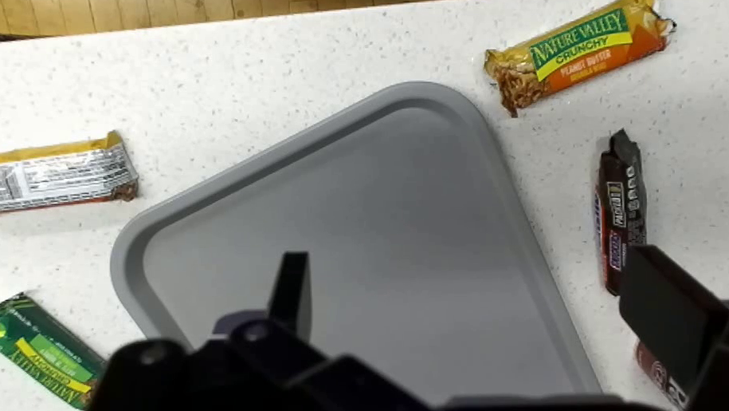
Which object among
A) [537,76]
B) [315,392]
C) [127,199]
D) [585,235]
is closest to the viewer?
[315,392]

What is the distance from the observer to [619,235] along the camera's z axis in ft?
1.43

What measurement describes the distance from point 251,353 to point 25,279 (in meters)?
0.43

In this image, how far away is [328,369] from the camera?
0.307 feet

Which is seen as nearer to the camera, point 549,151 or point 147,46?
point 147,46

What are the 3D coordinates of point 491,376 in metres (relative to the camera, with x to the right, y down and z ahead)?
(0.109, 0.146, 0.500)

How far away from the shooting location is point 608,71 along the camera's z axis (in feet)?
1.31

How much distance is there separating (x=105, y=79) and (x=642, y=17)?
36.9 centimetres

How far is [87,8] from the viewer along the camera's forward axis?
1.21 m

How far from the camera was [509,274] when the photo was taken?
0.47 metres

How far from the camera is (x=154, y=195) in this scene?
1.433 feet

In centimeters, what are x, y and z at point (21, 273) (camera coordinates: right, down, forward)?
(-26.8, 5.3, 45.2)

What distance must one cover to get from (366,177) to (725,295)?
1.040ft

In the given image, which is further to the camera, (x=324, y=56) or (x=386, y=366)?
(x=386, y=366)

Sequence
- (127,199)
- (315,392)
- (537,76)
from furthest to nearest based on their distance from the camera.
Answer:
(127,199)
(537,76)
(315,392)

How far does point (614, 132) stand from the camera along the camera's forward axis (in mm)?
438

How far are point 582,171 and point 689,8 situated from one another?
133 mm

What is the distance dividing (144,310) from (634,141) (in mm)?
396

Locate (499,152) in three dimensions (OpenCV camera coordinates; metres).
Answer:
(0.101, -0.039, 0.438)

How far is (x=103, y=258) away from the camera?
452 mm

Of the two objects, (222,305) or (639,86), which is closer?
(639,86)

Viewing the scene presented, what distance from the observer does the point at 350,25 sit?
40.4 centimetres

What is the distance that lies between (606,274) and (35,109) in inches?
17.56
